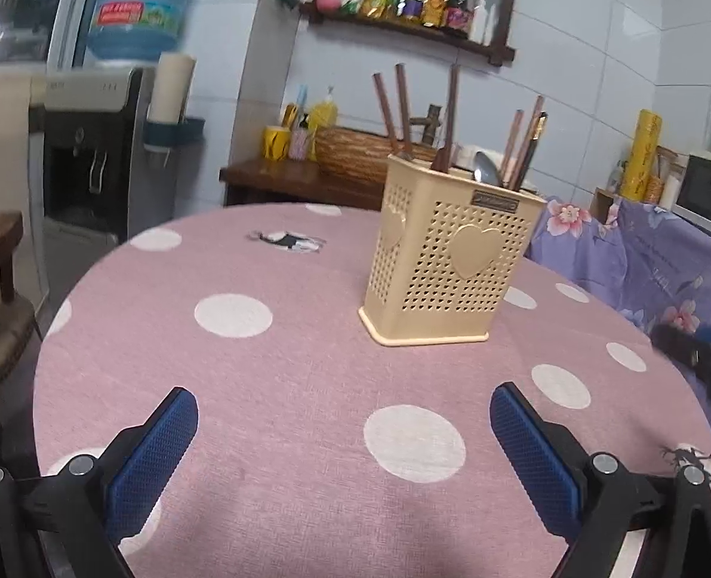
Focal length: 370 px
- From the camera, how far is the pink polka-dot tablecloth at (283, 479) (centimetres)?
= 17.9
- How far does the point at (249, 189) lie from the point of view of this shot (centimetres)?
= 92.2
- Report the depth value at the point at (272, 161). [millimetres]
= 1070
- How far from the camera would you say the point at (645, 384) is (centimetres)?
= 33.8
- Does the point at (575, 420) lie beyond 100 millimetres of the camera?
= Yes
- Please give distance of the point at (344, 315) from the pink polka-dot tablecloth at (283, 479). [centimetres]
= 19.2
